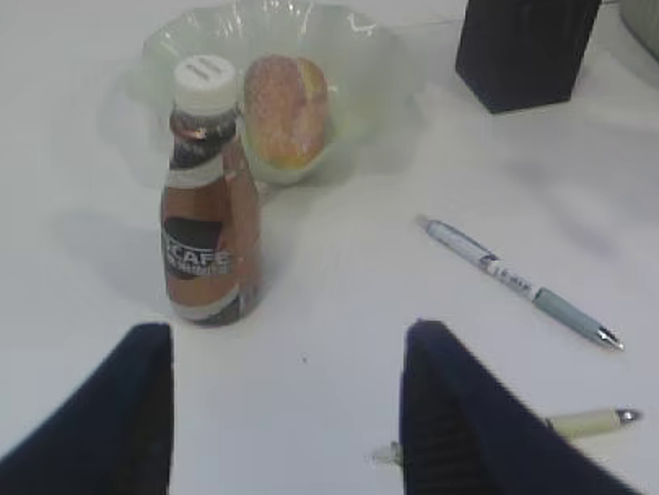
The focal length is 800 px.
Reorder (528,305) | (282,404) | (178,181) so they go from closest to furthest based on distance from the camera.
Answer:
(178,181) → (282,404) → (528,305)

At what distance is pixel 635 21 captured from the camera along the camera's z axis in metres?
0.738

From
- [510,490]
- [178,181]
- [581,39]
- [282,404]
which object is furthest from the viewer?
[581,39]

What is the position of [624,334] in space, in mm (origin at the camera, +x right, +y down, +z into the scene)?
(175, 51, 502)

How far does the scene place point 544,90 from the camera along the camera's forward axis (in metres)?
0.653

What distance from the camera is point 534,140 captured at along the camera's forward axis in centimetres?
63.2

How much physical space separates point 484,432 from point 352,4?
0.727 m

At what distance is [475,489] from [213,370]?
389 mm

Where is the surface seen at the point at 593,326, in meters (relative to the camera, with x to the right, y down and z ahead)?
(0.155, 0.045, 0.494)

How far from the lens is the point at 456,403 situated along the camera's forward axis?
96 millimetres

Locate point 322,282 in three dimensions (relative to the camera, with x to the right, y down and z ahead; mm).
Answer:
(-4, 22, 516)

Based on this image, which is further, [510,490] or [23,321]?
[23,321]

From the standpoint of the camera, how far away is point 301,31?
0.663 m

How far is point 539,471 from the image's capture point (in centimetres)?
8.3

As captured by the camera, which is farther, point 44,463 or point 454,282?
point 454,282

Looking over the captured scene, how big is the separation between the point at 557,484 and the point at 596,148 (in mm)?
585

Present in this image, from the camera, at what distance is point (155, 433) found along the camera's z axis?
0.106m

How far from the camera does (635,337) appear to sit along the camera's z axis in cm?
50.1

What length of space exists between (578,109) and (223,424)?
1.316ft

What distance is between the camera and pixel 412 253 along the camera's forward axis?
0.538 meters

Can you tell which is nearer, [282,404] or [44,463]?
[44,463]

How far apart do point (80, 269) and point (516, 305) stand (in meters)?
0.277
